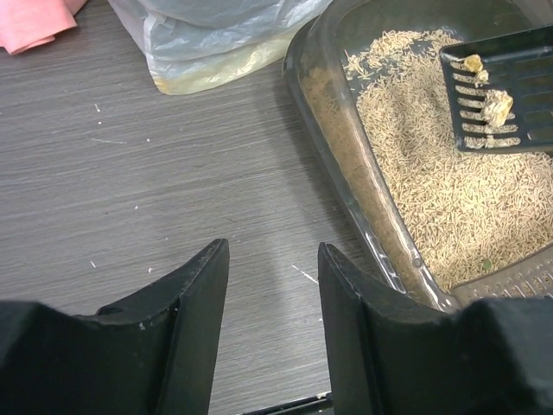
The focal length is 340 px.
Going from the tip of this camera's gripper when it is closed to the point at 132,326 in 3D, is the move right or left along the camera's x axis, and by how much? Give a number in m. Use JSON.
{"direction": "left", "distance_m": 0.019}

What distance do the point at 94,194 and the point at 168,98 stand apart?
5.00 inches

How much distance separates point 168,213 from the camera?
343mm

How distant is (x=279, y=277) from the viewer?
13.28 inches

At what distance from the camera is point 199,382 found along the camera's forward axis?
0.091 metres

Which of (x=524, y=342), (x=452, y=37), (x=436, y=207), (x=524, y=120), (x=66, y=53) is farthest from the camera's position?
(x=452, y=37)

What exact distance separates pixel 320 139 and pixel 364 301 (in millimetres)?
233

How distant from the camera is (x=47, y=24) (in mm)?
342

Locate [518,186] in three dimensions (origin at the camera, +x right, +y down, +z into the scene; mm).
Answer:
(253, -24, 350)

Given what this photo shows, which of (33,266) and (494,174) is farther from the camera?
(494,174)

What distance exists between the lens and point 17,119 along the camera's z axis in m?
0.351

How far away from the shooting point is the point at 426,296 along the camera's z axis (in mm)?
259

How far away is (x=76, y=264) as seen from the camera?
32.9 centimetres

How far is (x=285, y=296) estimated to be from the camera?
0.335m

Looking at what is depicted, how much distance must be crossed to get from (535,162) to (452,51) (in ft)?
0.572

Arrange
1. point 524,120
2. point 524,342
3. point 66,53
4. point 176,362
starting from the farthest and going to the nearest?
point 66,53
point 524,120
point 176,362
point 524,342

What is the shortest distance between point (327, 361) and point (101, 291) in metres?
0.229

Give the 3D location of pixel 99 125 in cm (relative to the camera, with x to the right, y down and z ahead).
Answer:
(-18.7, -8.9, 35.5)

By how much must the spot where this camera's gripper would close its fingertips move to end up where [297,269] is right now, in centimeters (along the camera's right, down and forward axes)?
(2.3, 4.3, 19.0)

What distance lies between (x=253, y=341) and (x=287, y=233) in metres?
0.111

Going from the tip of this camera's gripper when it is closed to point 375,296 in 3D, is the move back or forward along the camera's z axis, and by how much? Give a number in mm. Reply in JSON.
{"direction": "back", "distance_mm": 64}

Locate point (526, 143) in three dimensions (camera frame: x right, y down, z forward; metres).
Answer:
(0.200, -0.053, 0.267)

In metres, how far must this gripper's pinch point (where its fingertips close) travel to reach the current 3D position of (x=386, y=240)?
0.154

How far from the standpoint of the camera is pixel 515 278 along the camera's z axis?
276mm

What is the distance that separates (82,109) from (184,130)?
0.367ft

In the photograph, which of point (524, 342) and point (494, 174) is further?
point (494, 174)

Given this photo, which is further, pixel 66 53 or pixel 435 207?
pixel 66 53
